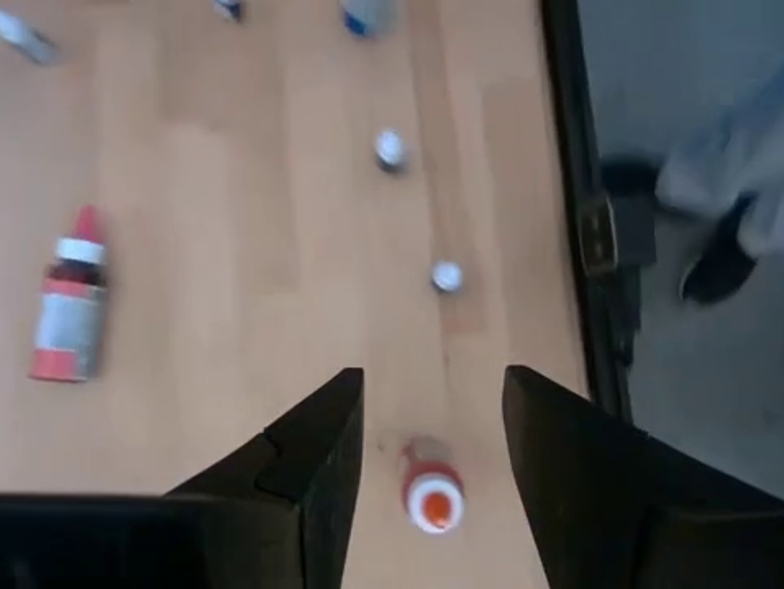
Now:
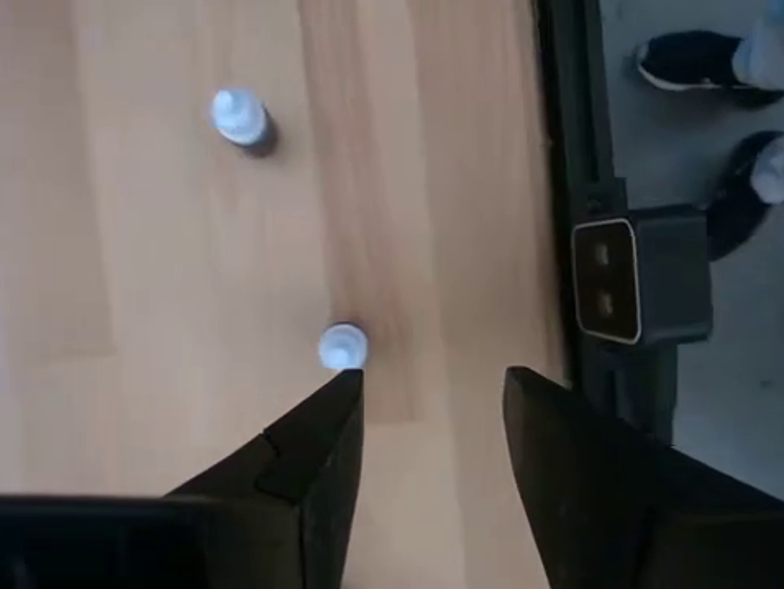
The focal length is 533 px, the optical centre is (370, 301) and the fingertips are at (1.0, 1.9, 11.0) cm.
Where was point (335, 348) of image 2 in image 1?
[445, 271]
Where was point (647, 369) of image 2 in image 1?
[623, 292]
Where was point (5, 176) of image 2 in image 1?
[240, 184]
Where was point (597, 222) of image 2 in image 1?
[592, 206]
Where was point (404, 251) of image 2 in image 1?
[477, 229]
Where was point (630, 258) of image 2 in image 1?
[610, 222]
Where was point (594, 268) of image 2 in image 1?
[591, 231]
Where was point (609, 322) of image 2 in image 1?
[601, 260]
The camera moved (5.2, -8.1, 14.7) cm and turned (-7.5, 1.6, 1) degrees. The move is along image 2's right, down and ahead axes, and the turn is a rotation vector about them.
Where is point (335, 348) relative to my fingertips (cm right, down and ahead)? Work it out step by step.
In image 1: (445, 271)
Lens distortion: small
Without the rotation = (445, 271) rotated by (7.5, -1.6, -1) degrees = (430, 199)
Shift in y = 199 - 348 = -149 px
Pixels from centre = 199 - 301 = -102 px
Depth = (focal length · move down - pixels from centre · move ahead) / shift = (533 · (-8.1) - (-102) · 14.7) / (-149) = (-4317.3 - (-1499.4)) / (-149) = -2817.9 / (-149) = 18.9 cm
Right of the camera = (x - centre x) · depth / focal length = (335 - 370) · 18.9 / 533 = -1.2 cm
Down from the camera = (y - centre y) · depth / focal length = (348 - 301) · 18.9 / 533 = 1.7 cm
From the fingertips = (right, down, depth) - fingertips = (-1.2, 1.7, 18.9) - (1.0, 1.9, 11.0) = (-2.2, -0.2, 7.9) cm
Between the fingers? no
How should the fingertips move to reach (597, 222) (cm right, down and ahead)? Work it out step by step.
In image 1: (592, 206)
Lens distortion: small
Without the rotation = (592, 206) rotated by (7.5, -1.6, -1) degrees = (579, 130)
Shift in y = 130 - 222 = -92 px
Pixels from centre = 130 - 301 = -171 px
Depth = (focal length · move down - pixels from centre · move ahead) / shift = (533 · (-8.1) - (-171) · 14.7) / (-92) = (-4317.3 - (-2513.7)) / (-92) = -1803.6 / (-92) = 19.6 cm
Right of the camera = (x - centre x) · depth / focal length = (597 - 370) · 19.6 / 533 = 8.3 cm
Down from the camera = (y - centre y) · depth / focal length = (222 - 301) · 19.6 / 533 = -2.9 cm
From the fingertips = (right, down, depth) - fingertips = (8.3, -2.9, 19.6) - (1.0, 1.9, 11.0) = (7.3, -4.8, 8.6) cm
Between the fingers? no
